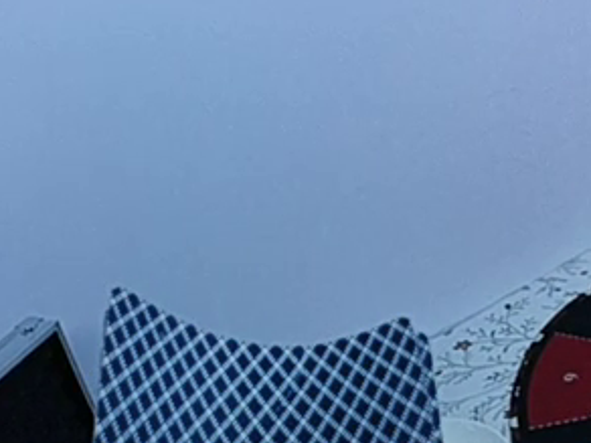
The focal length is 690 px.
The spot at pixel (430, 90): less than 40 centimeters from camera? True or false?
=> false
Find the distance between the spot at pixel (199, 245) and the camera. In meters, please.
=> 0.599 meters
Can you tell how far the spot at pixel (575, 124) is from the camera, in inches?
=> 29.0 inches
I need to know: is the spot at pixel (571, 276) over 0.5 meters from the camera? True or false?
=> true
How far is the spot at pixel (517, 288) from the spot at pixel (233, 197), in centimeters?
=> 35.5 centimeters
